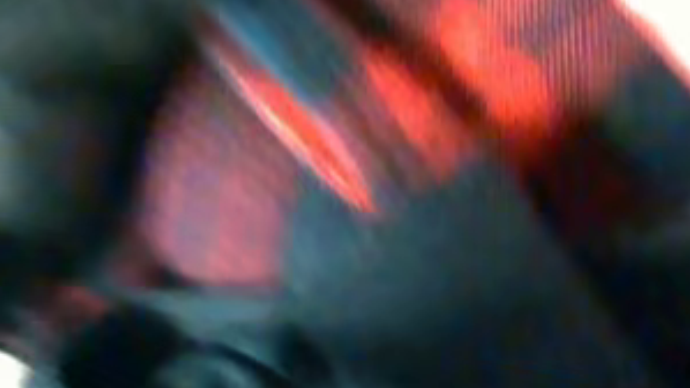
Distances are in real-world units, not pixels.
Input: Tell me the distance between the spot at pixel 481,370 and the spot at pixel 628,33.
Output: 0.050 m
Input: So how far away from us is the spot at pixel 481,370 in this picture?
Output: 0.102 m
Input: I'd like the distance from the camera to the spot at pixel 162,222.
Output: 0.115 m
